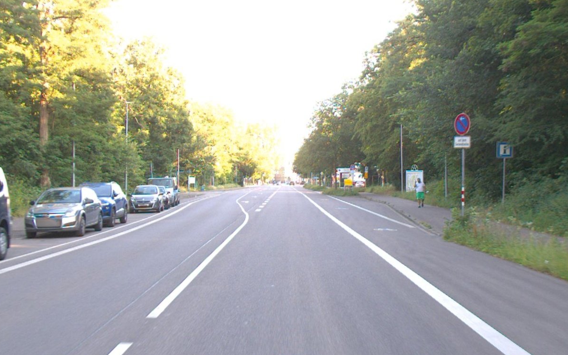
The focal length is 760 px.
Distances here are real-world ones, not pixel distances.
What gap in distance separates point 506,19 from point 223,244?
70.7 ft

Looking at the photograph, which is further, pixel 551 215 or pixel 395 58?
pixel 395 58

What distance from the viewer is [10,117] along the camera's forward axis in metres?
42.9

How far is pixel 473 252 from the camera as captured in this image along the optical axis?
58.6 ft

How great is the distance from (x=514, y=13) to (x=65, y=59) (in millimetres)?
26334

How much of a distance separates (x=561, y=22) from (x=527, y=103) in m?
6.04

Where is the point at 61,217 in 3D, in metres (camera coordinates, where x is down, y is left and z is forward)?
(1.14, 6.65, 23.07)

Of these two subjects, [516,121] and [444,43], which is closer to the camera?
[516,121]

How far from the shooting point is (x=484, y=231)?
747 inches

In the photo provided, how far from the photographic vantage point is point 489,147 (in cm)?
3856

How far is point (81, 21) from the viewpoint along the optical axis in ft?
149

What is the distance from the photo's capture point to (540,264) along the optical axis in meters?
14.3

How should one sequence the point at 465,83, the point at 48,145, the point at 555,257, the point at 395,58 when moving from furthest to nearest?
1. the point at 395,58
2. the point at 48,145
3. the point at 465,83
4. the point at 555,257

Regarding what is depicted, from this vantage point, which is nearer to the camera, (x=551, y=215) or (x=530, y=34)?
(x=551, y=215)

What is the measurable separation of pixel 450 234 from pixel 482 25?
13.9 metres

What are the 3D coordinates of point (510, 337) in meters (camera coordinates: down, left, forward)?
(1.58, -2.35, 7.85)

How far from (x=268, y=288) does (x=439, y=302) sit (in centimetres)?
263

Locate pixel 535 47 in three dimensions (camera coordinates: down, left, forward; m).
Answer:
(-4.53, -9.18, 27.75)

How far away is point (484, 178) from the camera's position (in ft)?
122

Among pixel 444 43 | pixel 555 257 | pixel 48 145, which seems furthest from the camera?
pixel 48 145

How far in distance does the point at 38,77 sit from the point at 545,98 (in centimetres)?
3139

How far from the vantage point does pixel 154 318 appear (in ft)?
29.0

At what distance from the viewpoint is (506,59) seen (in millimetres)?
28863
